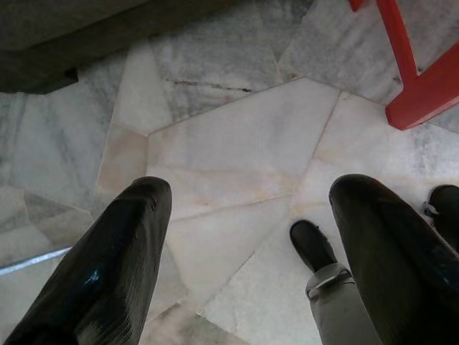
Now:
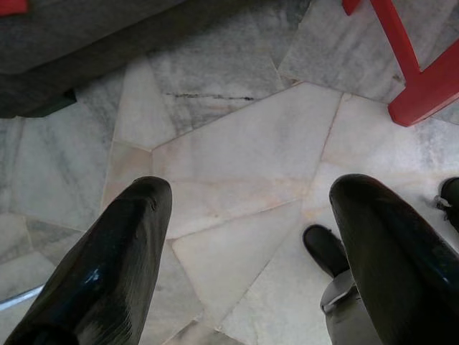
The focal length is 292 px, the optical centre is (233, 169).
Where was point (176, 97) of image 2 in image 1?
[175, 83]
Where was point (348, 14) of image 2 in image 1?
[354, 11]
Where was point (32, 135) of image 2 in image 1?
[34, 111]
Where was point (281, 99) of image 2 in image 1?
[279, 93]
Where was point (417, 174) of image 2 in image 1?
[408, 178]
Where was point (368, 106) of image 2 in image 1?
[366, 107]
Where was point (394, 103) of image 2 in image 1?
[391, 105]
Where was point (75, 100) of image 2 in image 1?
[77, 80]
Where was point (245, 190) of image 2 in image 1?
[236, 181]
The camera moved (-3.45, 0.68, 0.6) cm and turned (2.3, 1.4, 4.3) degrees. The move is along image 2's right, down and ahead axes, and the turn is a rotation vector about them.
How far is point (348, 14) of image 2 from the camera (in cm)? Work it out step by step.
In image 1: (354, 11)
Lens distortion: small
Corrected for the turn = (354, 11) rotated by (-2.3, -1.4, -4.3) degrees = (332, 19)
Shift in x = 332 - 348 = -16 px
Pixels from centre = 332 - 233 = 99 px
Depth = (focal length · move right - pixels from centre · move ahead) / shift = (292 · (-3.45) - 99 · 0.6) / (-16) = (-1007.4 - 59.4) / (-16) = -1066.8 / (-16) = 66.7 cm
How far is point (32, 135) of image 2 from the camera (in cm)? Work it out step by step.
In image 1: (34, 111)
Lens distortion: small
Corrected for the turn = (34, 111) rotated by (-2.3, -1.4, -4.3) degrees = (21, 138)
Shift in x = 21 - 32 = -11 px
Pixels from centre = 21 - 233 = -212 px
Depth = (focal length · move right - pixels from centre · move ahead) / shift = (292 · (-3.45) - (-212) · 0.6) / (-11) = (-1007.4 - (-127.2)) / (-11) = -880.2 / (-11) = 80.0 cm
